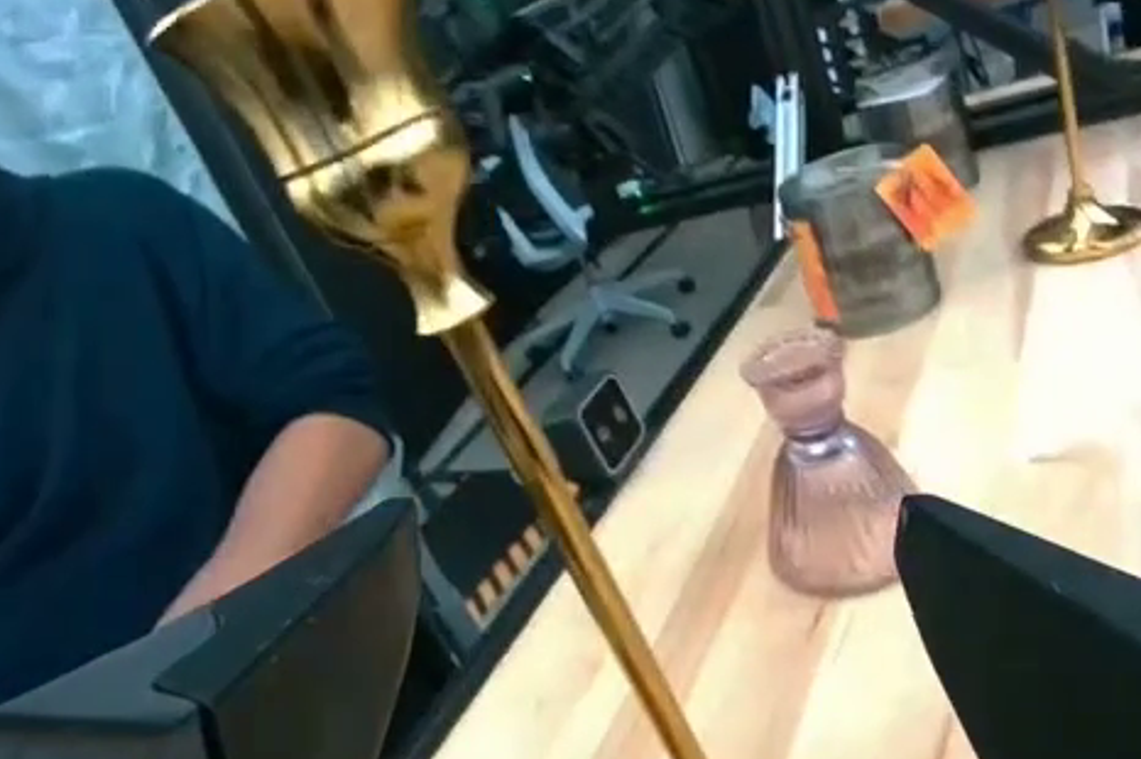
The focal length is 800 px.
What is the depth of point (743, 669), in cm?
29.3
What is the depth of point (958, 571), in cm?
9.2
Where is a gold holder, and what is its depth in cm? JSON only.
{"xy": [295, 37], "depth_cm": 8.3}
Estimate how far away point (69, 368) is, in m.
0.63
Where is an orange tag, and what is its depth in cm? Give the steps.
Pixel: (926, 197)
Endpoints: (898, 221), (954, 177)
Size in pixels = √((954 - 898)² + (221 - 177)²) = 71 px
Physical size ≈ 3.7 cm
Distance = focal length × physical size / size in pixels = 800 × 3.7 / 71 = 41.7 cm
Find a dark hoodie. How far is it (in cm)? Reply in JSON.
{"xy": [59, 400], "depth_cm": 62.3}
